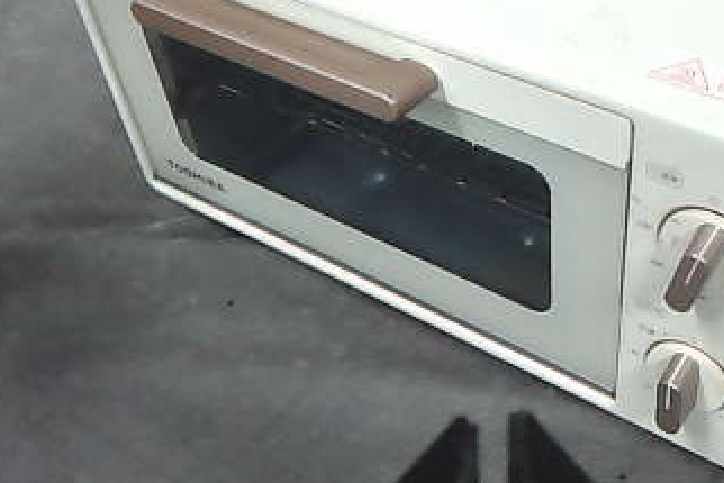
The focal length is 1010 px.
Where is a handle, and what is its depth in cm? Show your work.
Location: (383, 86)
Edge pixels: (272, 77), (292, 22)
Size in the image = sqrt((292 - 272)**2 + (77 - 22)**2) = 59 px
Actual size ~ 2.4 cm
Distance = focal length * actual size / size in the image = 1010 * 2.4 / 59 = 41.1 cm
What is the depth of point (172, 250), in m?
0.582
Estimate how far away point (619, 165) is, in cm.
35.7
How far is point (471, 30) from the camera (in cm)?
37.5
